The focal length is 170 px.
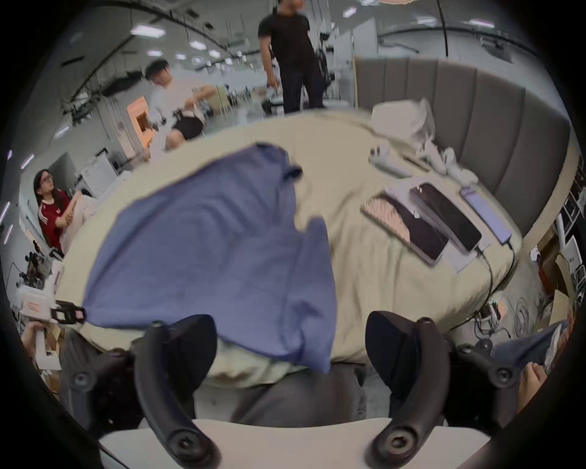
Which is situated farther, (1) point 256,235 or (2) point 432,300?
(1) point 256,235

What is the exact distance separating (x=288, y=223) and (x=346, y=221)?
93 mm

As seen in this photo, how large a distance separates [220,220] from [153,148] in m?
1.315

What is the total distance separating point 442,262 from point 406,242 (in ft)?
0.215

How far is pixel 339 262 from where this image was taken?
22.5 cm

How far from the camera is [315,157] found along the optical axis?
0.430 metres

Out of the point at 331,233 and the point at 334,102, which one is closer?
the point at 331,233

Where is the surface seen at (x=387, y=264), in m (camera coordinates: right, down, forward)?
(0.127, 0.040, 0.210)

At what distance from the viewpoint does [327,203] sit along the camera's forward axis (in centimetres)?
30.4

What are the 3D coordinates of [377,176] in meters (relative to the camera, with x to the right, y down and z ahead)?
(0.188, -0.131, 0.343)

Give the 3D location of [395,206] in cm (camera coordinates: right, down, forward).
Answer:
(17.9, -4.9, 27.0)

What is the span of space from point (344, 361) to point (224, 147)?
0.766 meters

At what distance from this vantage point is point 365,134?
1.672ft

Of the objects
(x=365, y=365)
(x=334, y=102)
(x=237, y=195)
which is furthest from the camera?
(x=334, y=102)

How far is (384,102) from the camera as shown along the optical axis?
60.5 cm

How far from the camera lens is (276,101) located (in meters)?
3.066

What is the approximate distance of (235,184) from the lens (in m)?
0.354

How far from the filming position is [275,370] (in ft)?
0.500

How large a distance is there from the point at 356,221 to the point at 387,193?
0.339ft

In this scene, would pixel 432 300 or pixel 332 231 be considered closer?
pixel 432 300

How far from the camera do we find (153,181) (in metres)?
0.574

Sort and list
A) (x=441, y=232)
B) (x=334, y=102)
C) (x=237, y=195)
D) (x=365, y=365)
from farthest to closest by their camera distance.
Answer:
(x=334, y=102) → (x=237, y=195) → (x=441, y=232) → (x=365, y=365)

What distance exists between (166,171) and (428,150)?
984 millimetres
